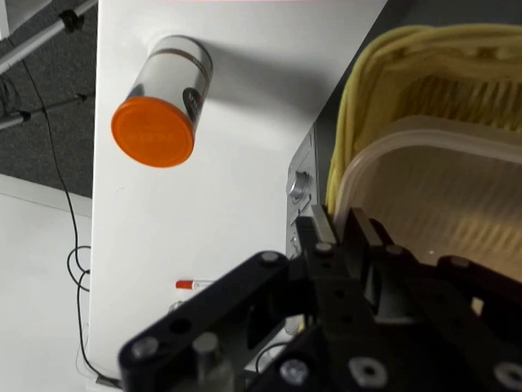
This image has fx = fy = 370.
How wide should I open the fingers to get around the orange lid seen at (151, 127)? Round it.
about 3 inches
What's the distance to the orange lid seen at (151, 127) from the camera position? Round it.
about 13 inches
